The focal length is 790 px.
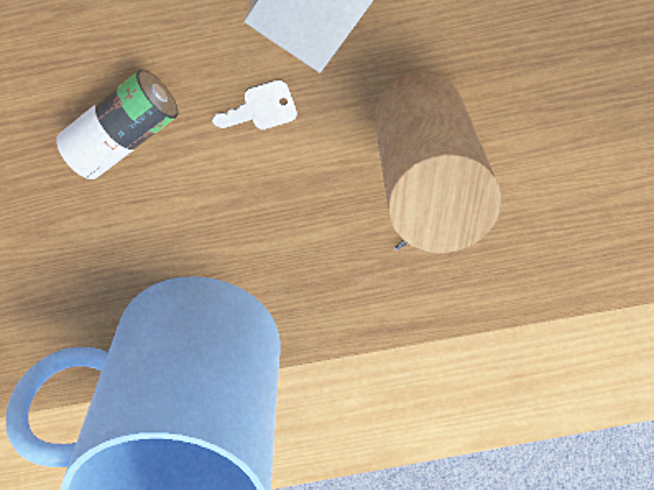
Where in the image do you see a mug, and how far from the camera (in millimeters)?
(178, 388), 340 millimeters

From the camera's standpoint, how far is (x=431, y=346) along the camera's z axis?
438 mm

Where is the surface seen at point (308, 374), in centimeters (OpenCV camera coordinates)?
(-1.1, 7.3, 44.8)

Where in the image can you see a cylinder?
[434,166]

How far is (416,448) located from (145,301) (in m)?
0.190

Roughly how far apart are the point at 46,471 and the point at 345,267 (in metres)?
0.235

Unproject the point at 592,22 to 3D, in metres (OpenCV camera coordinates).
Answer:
(0.116, -0.098, 0.341)

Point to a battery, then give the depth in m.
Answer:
(117,124), 0.337 m

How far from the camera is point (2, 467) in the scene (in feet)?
1.592

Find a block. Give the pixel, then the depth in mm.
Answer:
(309, 0), 299 mm

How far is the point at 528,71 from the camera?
1.159 ft

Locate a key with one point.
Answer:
[262,107]

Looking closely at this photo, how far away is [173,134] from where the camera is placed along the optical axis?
36.8cm

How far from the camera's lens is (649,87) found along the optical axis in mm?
358

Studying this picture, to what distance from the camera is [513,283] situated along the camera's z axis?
41.5 cm

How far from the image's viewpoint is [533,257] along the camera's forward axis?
406 mm

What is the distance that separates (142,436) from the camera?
0.318 m
